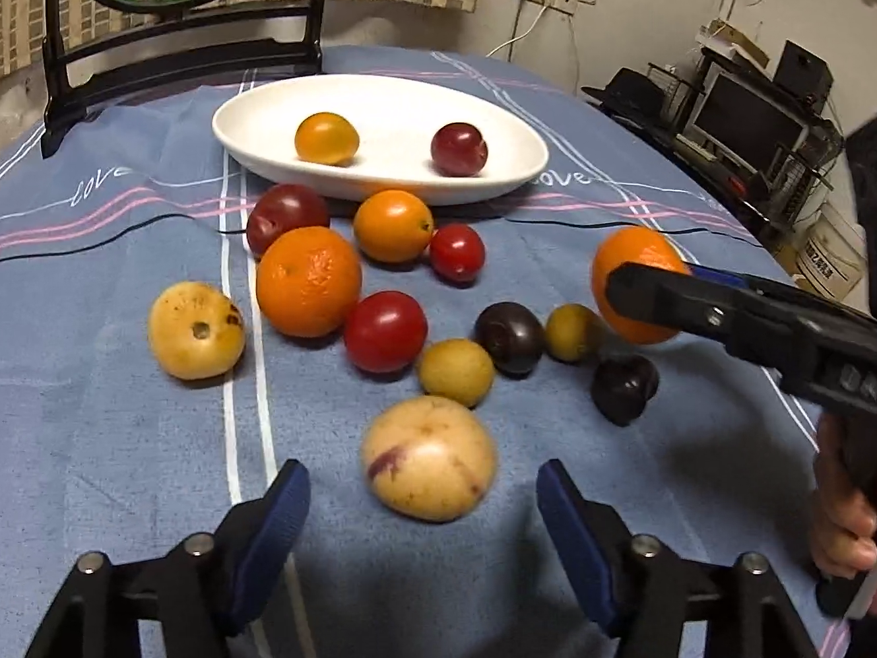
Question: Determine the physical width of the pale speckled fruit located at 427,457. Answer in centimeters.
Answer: Roughly 3.8 centimeters.

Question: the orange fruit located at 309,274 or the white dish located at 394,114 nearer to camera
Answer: It's the orange fruit.

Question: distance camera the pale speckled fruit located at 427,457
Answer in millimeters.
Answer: I'd say 110 millimeters.

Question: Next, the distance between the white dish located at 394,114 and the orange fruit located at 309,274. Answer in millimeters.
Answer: Around 272 millimeters.

